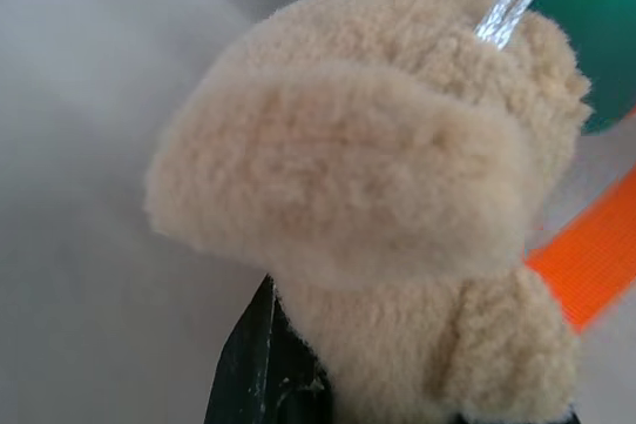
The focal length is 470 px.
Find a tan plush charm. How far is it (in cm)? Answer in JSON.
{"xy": [303, 167], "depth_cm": 5.6}
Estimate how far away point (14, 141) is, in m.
0.12
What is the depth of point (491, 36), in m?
0.06
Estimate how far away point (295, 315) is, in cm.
6.2
